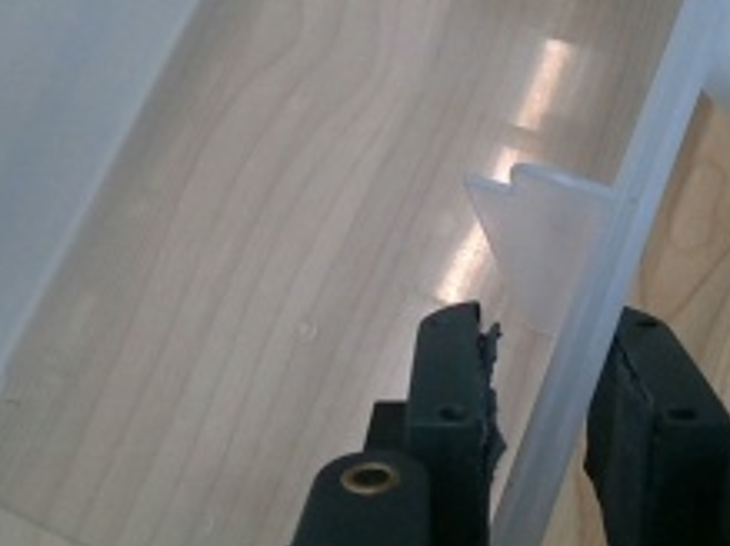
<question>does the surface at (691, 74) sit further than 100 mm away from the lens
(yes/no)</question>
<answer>no</answer>
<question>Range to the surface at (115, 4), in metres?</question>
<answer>0.227 m</answer>
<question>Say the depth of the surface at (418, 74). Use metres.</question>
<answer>0.199 m</answer>
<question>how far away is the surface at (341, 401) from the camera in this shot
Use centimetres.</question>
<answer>18.1 cm</answer>
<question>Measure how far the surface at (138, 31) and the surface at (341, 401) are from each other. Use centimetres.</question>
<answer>12.4 cm</answer>
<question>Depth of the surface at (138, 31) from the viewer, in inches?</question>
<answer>8.8 in</answer>
